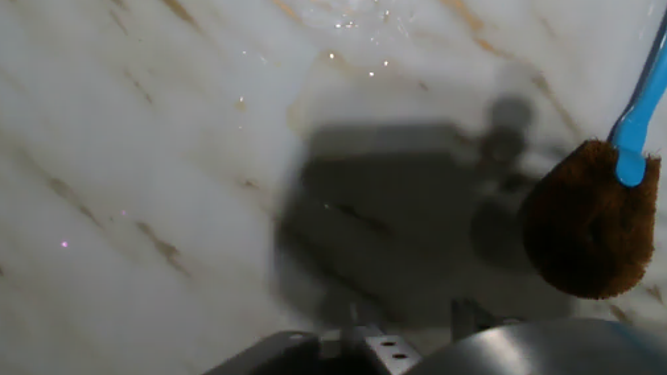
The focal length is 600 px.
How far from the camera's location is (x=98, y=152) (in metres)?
0.421

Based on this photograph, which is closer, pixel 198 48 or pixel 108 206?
pixel 198 48

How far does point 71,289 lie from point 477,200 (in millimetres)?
308

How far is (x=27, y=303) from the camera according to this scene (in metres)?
0.453

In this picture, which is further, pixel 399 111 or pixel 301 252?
pixel 301 252

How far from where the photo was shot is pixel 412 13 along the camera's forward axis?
0.393 m

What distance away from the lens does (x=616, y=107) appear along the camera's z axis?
40.6 centimetres

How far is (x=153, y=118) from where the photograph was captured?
41.4cm

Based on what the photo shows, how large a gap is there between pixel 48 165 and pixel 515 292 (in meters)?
0.350

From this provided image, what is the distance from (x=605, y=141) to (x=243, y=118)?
0.240 meters

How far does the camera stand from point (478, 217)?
428 mm

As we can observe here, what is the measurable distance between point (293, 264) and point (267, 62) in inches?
5.80

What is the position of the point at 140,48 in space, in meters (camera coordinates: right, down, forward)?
(-0.131, -0.095, 0.402)

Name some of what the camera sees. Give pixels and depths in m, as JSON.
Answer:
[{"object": "brush", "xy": [620, 186], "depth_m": 0.386}, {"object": "bench", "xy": [78, 134], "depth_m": 0.418}]

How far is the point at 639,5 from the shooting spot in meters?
0.389

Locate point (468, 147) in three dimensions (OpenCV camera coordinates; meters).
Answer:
(0.093, -0.028, 0.415)

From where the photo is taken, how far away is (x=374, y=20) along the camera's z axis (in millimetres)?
395
